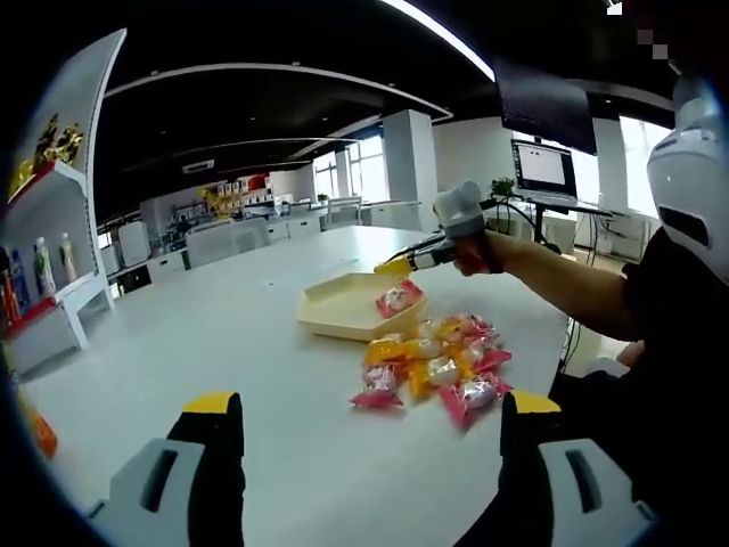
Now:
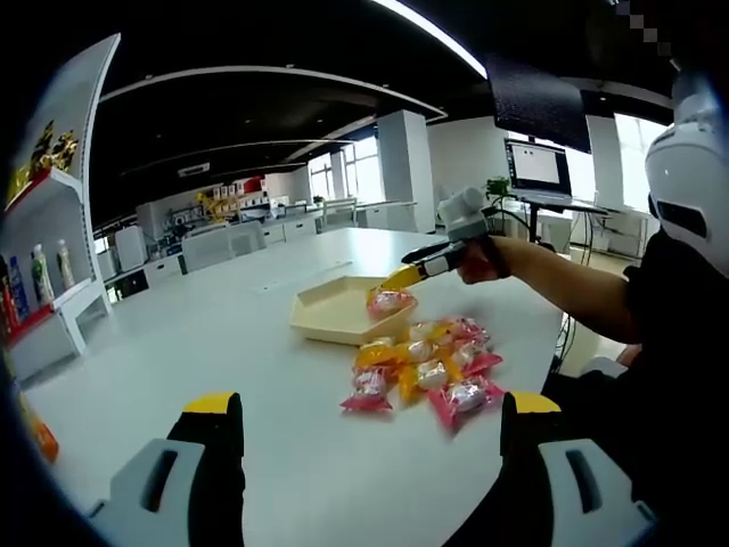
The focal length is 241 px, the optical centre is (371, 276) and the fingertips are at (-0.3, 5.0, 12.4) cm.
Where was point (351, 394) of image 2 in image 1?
[361, 390]
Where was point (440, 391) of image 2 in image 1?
[451, 387]
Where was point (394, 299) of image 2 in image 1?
[403, 296]
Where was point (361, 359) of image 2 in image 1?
[371, 355]
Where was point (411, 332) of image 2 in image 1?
[421, 328]
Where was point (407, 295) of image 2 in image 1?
[416, 292]
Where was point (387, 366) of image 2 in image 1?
[398, 362]
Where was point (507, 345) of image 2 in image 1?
[514, 343]
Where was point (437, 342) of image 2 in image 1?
[447, 339]
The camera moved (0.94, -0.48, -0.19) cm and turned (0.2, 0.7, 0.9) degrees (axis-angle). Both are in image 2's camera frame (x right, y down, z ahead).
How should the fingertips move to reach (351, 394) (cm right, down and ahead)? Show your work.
Same point in image 1: (361, 390)
Lens distortion: small
With the camera's turn undone = (361, 390) rotated by (-0.2, -0.7, -0.9) degrees = (360, 391)
Parallax in x = 360 - 351 = 9 px, too small to triangulate
Estimated depth ≈ 22.0 cm
Right of the camera ≈ -2.0 cm
Down from the camera ≈ 11.9 cm
From the fingertips = (right, down, depth) - fingertips = (-2.0, 11.9, 22.0) - (-0.3, 5.0, 12.4) = (-1.7, 6.9, 9.6) cm
Between the fingers? no
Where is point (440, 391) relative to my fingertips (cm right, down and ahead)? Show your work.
Same point in image 1: (451, 387)
Lens distortion: too large to triangulate
Estimated depth ≈ 20.6 cm
Right of the camera ≈ 6.6 cm
Down from the camera ≈ 11.1 cm
From the fingertips = (right, down, depth) - fingertips = (6.6, 11.1, 20.6) - (-0.3, 5.0, 12.4) = (6.9, 6.1, 8.2) cm
Between the fingers? no
